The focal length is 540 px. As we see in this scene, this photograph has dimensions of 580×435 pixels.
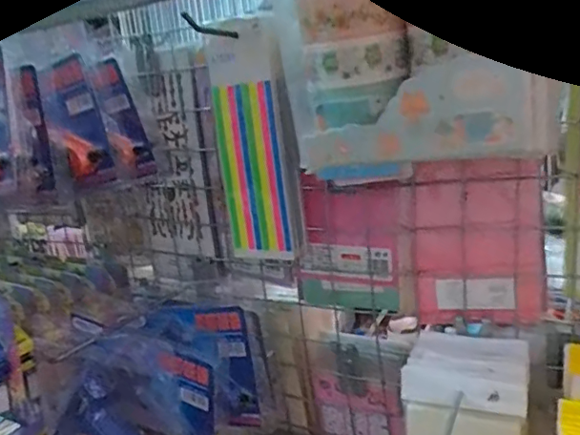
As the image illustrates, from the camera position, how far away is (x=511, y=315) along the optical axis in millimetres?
424

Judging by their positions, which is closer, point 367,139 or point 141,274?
point 367,139

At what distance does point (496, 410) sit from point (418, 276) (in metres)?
0.12

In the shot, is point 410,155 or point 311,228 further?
point 311,228

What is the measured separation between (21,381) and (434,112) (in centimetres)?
52.8

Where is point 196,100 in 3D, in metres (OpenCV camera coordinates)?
(-0.090, -0.113, 0.522)

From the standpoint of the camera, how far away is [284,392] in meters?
0.56

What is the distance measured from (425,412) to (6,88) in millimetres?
378

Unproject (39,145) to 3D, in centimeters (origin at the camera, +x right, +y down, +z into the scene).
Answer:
(-19.7, -5.7, 42.6)

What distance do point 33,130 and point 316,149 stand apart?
310 millimetres

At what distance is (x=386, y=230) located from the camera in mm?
446

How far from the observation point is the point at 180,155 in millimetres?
540

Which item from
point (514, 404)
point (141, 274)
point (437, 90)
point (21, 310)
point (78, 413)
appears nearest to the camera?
point (437, 90)

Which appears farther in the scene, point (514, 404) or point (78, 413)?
point (78, 413)

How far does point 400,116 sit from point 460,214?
0.27 meters

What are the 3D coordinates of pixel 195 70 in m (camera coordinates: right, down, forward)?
(-0.090, -0.140, 0.515)

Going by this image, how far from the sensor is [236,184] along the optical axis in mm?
470

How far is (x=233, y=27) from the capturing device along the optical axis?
43.4 centimetres

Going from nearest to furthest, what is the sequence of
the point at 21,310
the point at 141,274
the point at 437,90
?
1. the point at 437,90
2. the point at 21,310
3. the point at 141,274

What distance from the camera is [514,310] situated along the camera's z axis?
42.2 centimetres

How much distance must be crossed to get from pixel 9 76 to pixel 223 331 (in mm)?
266

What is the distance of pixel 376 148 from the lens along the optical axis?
177mm

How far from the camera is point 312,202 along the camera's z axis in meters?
0.47
